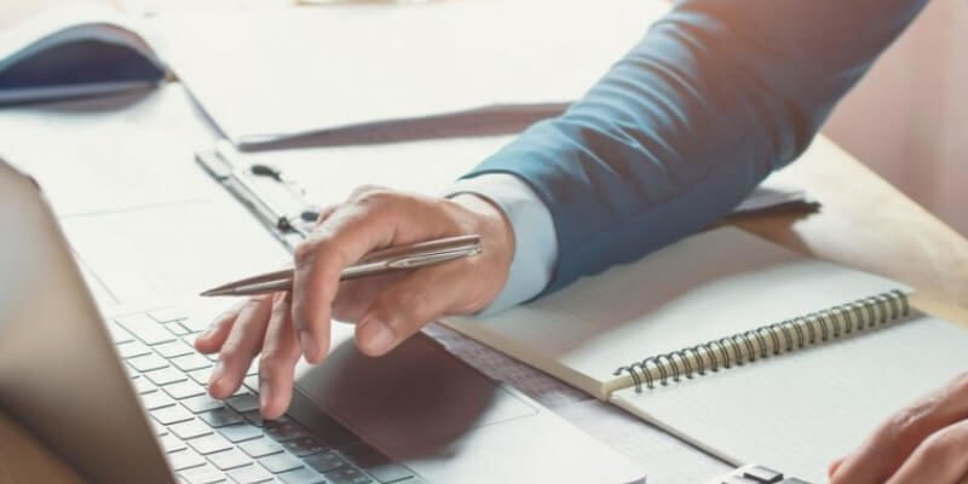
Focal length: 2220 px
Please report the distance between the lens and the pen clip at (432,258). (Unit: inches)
40.9

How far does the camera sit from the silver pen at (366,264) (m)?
1.010

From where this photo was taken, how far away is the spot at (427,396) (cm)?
97.9

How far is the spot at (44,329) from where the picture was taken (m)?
0.834

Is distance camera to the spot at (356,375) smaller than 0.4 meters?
no

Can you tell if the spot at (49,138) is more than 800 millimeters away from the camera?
yes

